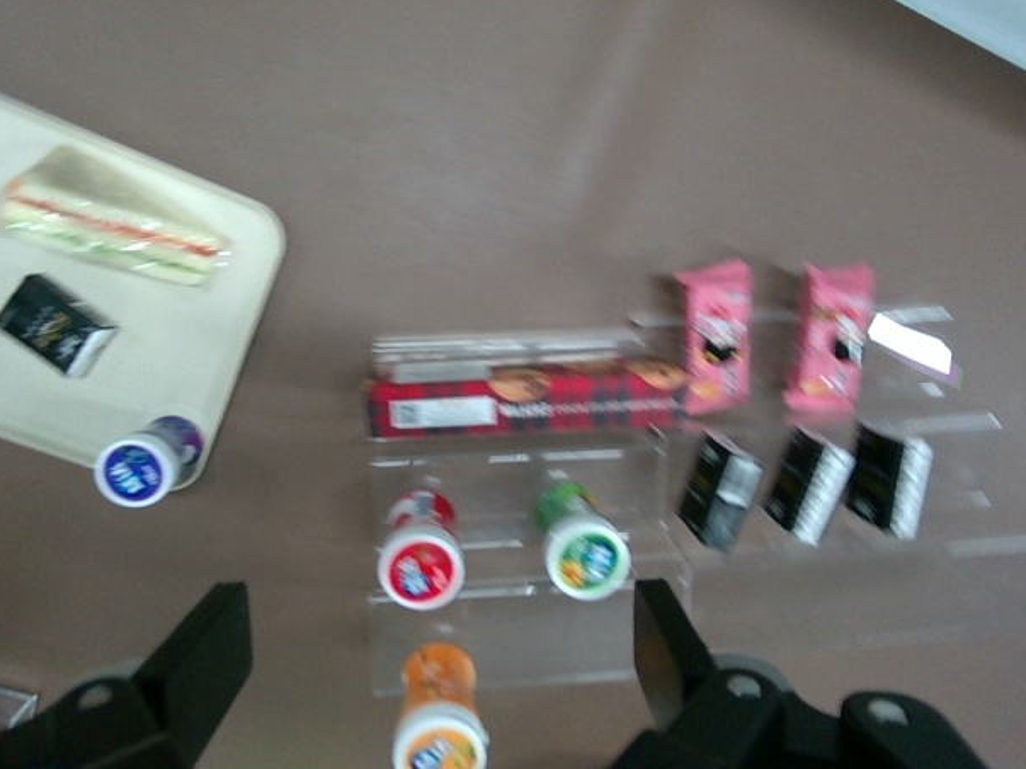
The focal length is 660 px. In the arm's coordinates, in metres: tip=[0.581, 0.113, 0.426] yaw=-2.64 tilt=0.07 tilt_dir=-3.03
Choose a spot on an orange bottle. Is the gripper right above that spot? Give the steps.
Orange bottle: at (439, 718)
Going straight down, the gripper lands at: (446, 346)
Error right in the image: about -0.010 m
Error up in the image: about -0.194 m
Image right, in the arm's axes = (cos(yaw), sin(yaw)) = (cos(-2.64), sin(-2.64)) = (-0.877, -0.481)
Image up, in the arm's axes = (-sin(yaw), cos(yaw)) = (0.481, -0.877)
Move = error right * image right + error up * image up = -0.010 * (-0.877, -0.481) + (-0.194) * (0.481, -0.877) = (-0.085, 0.175) m
Target = tip + move = (0.581, 0.113) + (-0.085, 0.175) = (0.496, 0.288) m
Length of the move = sqrt((-0.085)^2 + 0.175^2) = 0.195 m
Lined up (within 0.02 m)? 0.195 >= 0.02, so no
